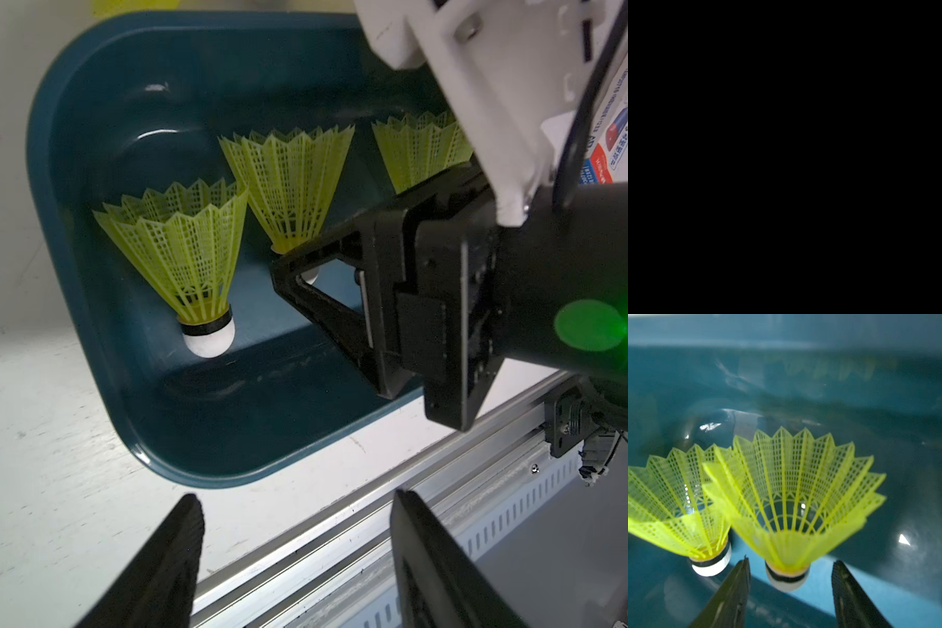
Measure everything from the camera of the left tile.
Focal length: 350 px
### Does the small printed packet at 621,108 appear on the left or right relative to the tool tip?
right

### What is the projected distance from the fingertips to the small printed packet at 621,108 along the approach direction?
31.3 cm

